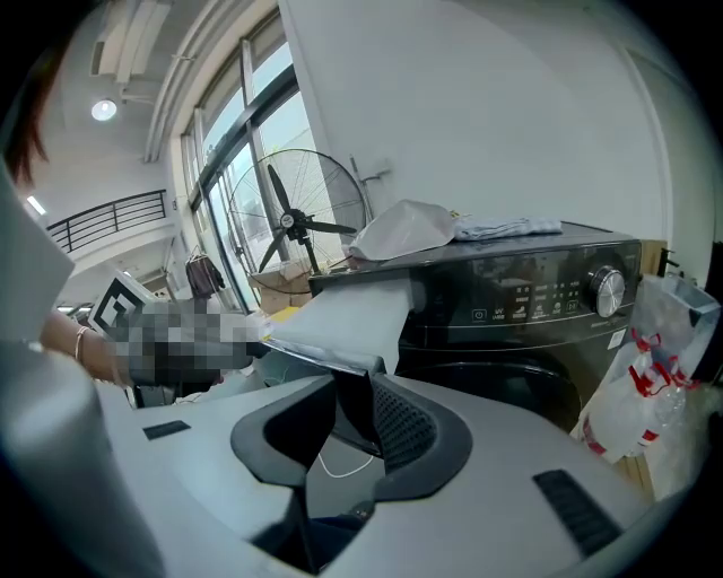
Is point [435, 166] more than 130 cm from where the picture was taken? Reply YES or NO.
Answer:
NO.
Give me the depth of point [360, 183]. Give it in centimetres.
Answer:
86.2 cm.
depth of point [311, 256] relative to the panel located at [353, 397], how much more
Give it in centimetres.
Answer:
86.1 cm.
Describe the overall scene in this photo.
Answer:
A wide-angle view looks past a grey and black gripper towards a dark front-loading washing machine with a silver dial, set against a white wall. On the left are tall windows, a fan, a black-and-white square marker and a person's arm, with a balcony railing further back. Clear plastic bags with red ties are on the right.
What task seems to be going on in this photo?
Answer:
A gripper seems to be handling a pale, flat piece at the front of a dark washing machine.
From this vantage point, how far off is the spot located at [345, 316] (centimetres)?
Answer:
19.3 cm.
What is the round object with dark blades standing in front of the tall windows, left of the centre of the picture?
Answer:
A large fan with a wire cage
